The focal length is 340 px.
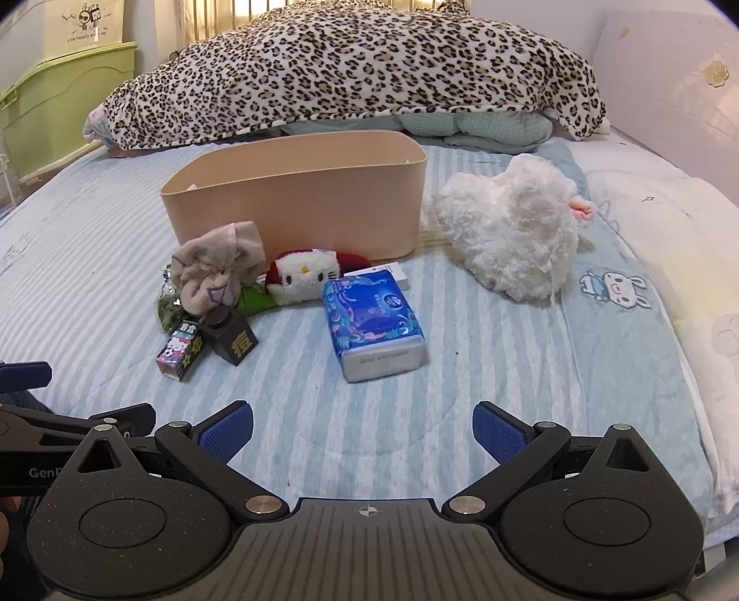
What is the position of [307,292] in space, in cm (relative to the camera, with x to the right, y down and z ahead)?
(-5.9, -3.0, 32.7)

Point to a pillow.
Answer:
[669,222]

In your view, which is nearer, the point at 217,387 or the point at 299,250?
the point at 217,387

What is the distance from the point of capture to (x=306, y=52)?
61.6 centimetres

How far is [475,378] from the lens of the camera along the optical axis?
0.911ft

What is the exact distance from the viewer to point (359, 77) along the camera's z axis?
0.642m

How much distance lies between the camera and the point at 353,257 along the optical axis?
14.23 inches

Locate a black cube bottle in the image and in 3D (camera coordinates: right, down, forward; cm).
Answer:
(230, 340), at (-11.7, 1.4, 27.6)

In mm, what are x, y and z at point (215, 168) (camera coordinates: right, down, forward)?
(-226, -229, 435)

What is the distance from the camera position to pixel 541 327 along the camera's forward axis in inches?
12.55

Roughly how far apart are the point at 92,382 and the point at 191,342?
5.11 inches

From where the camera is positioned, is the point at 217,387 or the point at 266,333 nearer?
the point at 217,387

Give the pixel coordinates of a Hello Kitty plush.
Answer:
(305, 274)

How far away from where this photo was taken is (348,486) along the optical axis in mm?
220

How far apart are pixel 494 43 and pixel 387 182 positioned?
610 mm

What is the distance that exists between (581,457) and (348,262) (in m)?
0.310

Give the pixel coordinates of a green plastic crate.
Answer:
(60, 111)

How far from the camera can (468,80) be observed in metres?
0.609

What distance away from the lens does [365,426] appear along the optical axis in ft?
0.830

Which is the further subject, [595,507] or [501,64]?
[501,64]

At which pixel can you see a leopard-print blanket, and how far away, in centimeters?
(351, 70), 63.0 centimeters

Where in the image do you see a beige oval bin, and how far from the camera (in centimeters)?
[296, 199], 30.9 centimeters

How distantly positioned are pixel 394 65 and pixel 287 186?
0.568 meters
